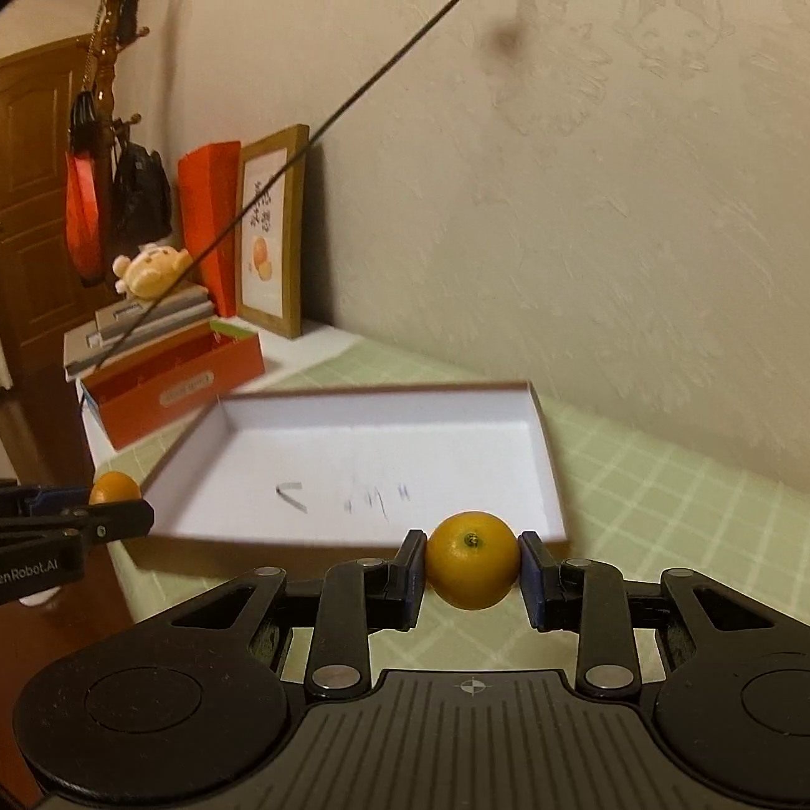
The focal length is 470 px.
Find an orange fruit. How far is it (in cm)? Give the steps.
Pixel: (471, 555)
Endpoints: (472, 511), (472, 609)
Apparent size = 609 − 511 = 98 px
Real size ≈ 2.8 cm
Depth = focal length × real size / apparent size = 470 × 2.8 / 98 = 13.4 cm
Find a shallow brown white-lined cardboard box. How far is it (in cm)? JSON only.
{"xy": [302, 482], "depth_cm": 38.9}
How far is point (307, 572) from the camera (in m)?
0.280
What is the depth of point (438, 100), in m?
0.448
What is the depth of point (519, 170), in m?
0.433
